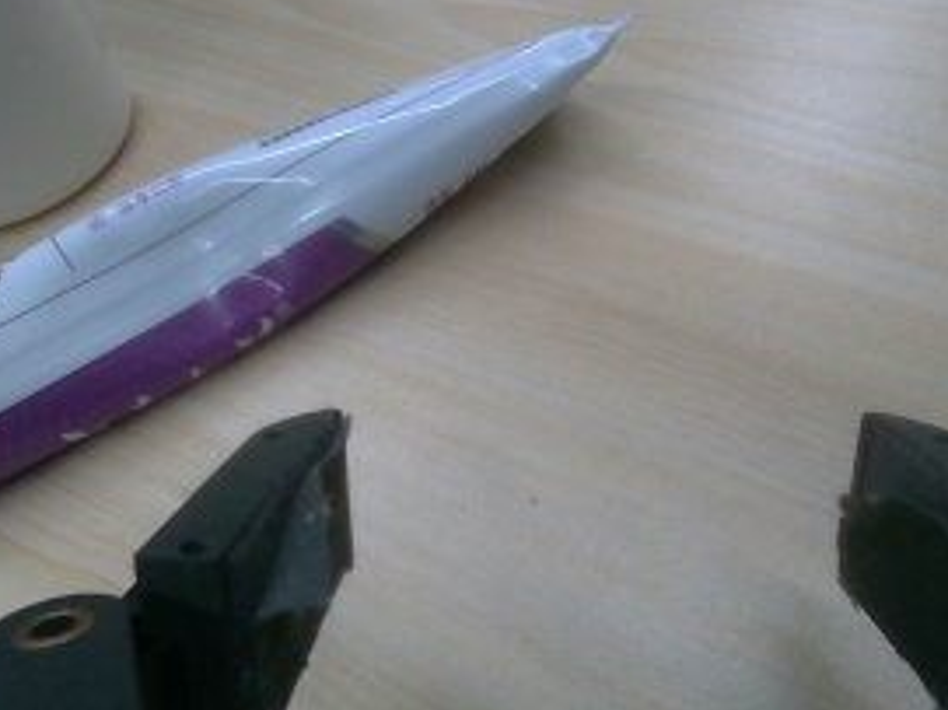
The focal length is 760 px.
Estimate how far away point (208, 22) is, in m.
0.240
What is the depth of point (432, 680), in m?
0.122
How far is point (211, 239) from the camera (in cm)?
14.8
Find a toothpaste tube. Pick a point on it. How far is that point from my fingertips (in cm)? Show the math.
Where the fingertips would meet: at (587, 449), depth ≈ 11.2 cm
Toothpaste tube: at (103, 320), depth ≈ 14.2 cm
Ahead = object depth − fingertip depth = 14.2 − 11.2 = 3.0 cm
Right of the fingertips ≈ -8.9 cm
Down from the fingertips ≈ -2.3 cm
Distance = √(ahead² + right² + down²) = √(3.0² + (-8.9)² + (-2.3)²) = 9.7 cm
